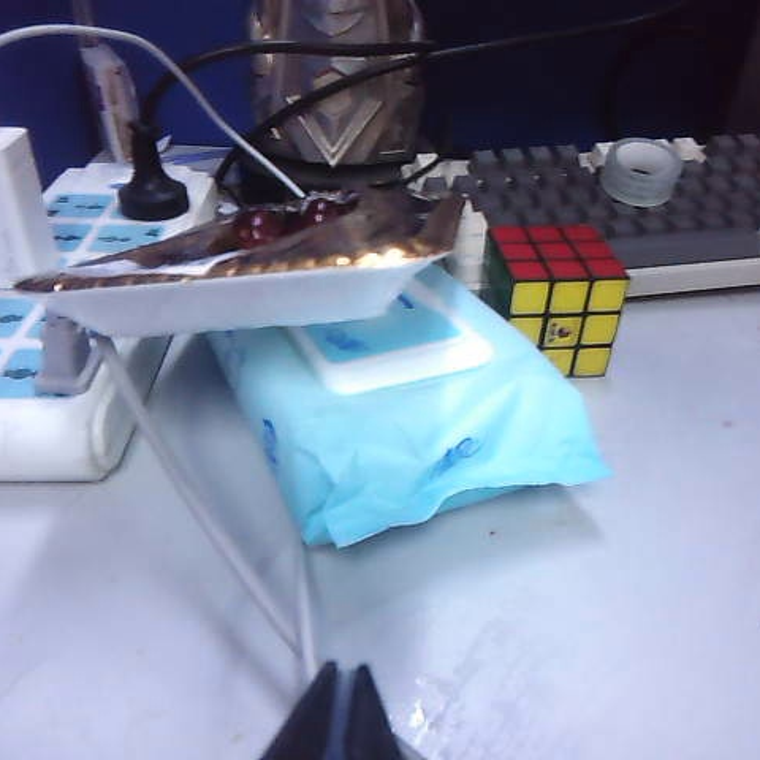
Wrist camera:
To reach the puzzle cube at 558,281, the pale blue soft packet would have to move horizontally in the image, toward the right.
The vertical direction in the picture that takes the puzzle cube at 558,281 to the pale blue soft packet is down.
